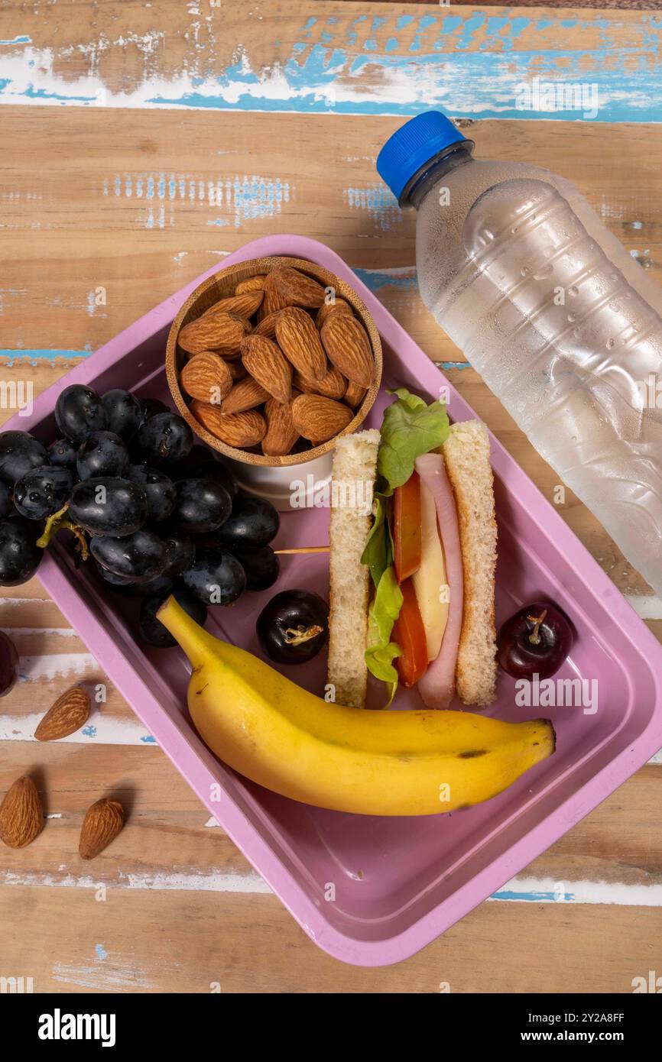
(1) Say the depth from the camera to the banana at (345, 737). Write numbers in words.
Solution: thirty-eight centimetres
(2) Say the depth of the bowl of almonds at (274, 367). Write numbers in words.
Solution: thirty-seven centimetres
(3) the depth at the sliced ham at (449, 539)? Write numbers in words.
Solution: forty centimetres
